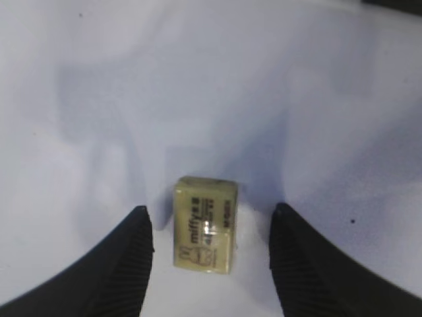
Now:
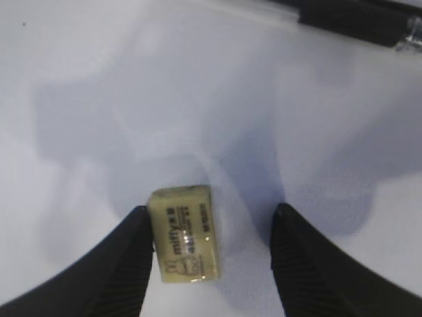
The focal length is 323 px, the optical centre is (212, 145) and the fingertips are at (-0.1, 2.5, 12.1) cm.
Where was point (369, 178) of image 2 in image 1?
out of view
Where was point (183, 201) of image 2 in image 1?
[209, 193]
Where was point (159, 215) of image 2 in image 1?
[183, 203]
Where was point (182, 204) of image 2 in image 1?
[208, 196]
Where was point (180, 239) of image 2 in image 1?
[199, 229]
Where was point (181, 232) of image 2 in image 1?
[201, 223]
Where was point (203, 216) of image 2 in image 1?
[226, 212]
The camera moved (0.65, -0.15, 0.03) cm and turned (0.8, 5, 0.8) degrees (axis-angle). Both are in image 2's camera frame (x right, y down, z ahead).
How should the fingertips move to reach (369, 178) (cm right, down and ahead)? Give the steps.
Same point in image 1: out of view, so can't triangulate
Depth by eye ≈ 11.5 cm
Right of the camera = (x − centre x) × depth ÷ focal length = (369 − 212) × 11.5 ÷ 323 = 5.6 cm
Down from the camera = (y − centre y) × depth ÷ focal length = (178 − 145) × 11.5 ÷ 323 = 1.2 cm
From the fingertips = (right, down, depth) − fingertips = (5.6, 1.2, 11.5) − (-0.1, 2.5, 12.1) = (5.7, -1.3, -0.6) cm
Between the fingers? no
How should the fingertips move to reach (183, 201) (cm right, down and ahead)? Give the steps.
Same point in image 1: (209, 193)
Lens distortion: small
With the camera's turn undone = (209, 193) rotated by (-0.8, -5, -0.8) degrees = (181, 198)
Parallax in y = 198 − 201 = -3 px, too small to triangulate
Depth by eye ≈ 11.2 cm
Right of the camera = (x − centre x) × depth ÷ focal length = (183 − 212) × 11.2 ÷ 323 = -1.0 cm
Down from the camera = (y − centre y) × depth ÷ focal length = (201 − 145) × 11.2 ÷ 323 = 1.9 cm
From the fingertips = (right, down, depth) − fingertips = (-1.0, 1.9, 11.2) − (-0.1, 2.5, 12.1) = (-0.9, -0.6, -0.9) cm
Between the fingers? yes
